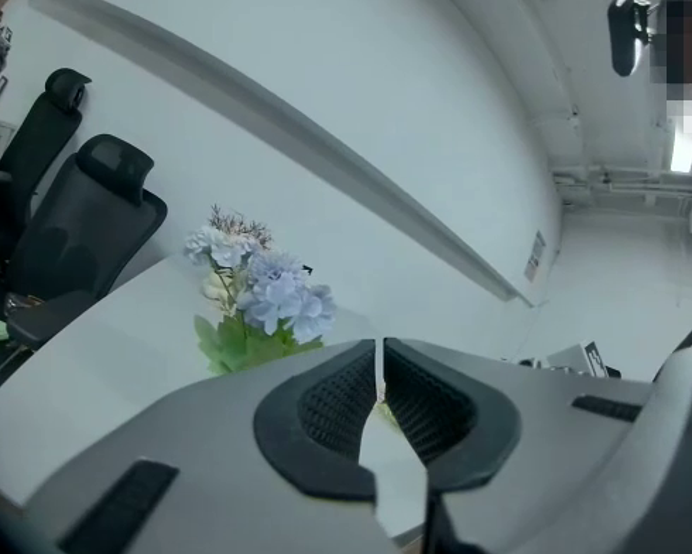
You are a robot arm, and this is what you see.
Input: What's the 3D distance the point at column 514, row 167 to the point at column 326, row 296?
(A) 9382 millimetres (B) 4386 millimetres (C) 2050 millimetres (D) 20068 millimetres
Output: C
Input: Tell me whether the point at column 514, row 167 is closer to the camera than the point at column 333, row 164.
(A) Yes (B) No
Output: B
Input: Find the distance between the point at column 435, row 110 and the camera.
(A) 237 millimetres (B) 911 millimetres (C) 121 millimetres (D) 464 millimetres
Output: B
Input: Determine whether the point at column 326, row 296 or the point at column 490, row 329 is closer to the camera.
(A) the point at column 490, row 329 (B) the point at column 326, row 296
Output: B
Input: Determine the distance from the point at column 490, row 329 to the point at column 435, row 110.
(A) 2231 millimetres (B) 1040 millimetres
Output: A
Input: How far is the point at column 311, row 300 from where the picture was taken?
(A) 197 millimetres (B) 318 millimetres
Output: A
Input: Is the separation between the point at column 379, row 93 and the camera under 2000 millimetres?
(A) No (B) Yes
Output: B
